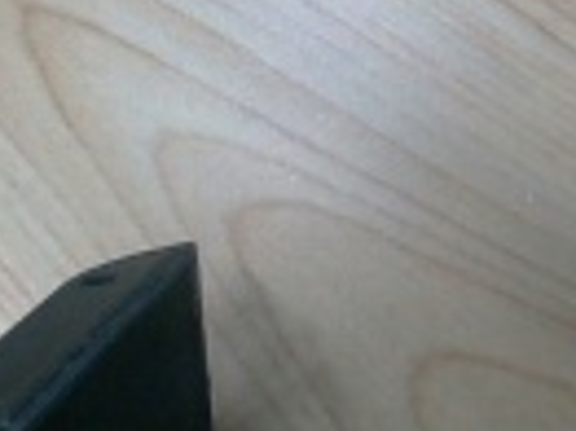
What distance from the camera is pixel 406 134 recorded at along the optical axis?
0.396ft

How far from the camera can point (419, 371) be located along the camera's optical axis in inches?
4.10

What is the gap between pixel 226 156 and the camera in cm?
12.4

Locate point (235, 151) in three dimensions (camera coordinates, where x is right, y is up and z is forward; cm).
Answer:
(-0.6, 0.8, 12.4)

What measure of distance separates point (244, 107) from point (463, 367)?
0.05m

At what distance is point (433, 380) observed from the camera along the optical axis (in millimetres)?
103

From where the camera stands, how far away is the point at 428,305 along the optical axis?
10.8cm

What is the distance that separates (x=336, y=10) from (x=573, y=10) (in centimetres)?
3.2

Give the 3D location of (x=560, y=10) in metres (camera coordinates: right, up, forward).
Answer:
(0.037, 0.028, 0.126)

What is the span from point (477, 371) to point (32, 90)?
0.229 ft

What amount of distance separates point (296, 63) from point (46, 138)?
0.108 feet

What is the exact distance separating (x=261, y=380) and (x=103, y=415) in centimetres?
3.6

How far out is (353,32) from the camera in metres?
0.13

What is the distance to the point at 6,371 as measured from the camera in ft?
0.23

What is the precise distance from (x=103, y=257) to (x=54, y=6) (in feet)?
0.14

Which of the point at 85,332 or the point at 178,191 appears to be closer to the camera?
the point at 85,332

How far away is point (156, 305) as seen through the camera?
3.23 inches

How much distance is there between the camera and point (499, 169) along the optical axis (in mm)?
116

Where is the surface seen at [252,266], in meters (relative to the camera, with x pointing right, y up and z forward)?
(-0.004, -0.006, 0.115)

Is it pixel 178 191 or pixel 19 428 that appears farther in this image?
pixel 178 191
